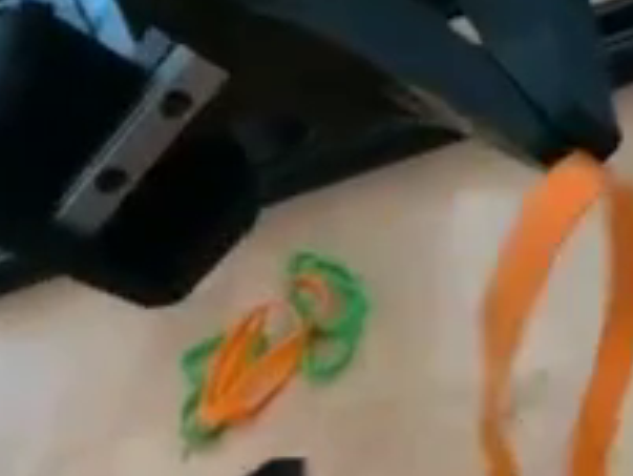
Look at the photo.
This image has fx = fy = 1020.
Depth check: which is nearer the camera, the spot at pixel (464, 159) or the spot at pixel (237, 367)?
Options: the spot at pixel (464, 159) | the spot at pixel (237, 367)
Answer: the spot at pixel (237, 367)
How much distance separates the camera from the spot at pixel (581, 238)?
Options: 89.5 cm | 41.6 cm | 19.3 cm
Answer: 41.6 cm
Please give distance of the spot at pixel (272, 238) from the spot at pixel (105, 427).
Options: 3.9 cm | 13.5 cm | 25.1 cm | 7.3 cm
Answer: 13.5 cm
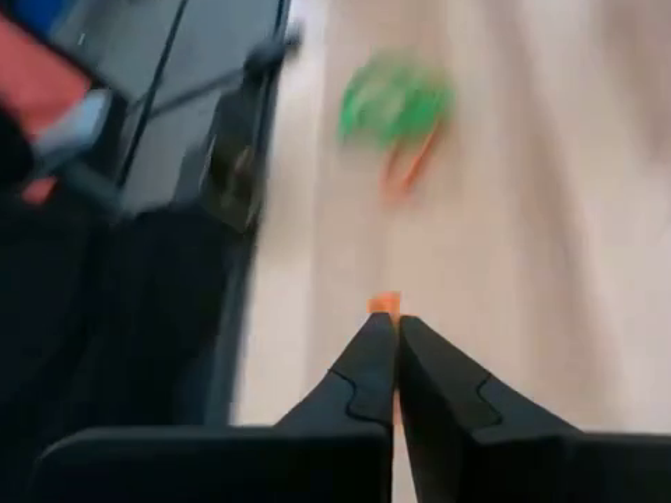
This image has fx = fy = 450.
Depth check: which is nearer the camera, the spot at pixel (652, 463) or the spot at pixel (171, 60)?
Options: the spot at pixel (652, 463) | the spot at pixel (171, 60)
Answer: the spot at pixel (652, 463)
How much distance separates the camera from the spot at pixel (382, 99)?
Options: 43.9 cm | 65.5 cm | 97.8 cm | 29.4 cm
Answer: 29.4 cm
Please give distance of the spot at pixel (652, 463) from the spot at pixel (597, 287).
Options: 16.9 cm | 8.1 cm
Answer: 16.9 cm
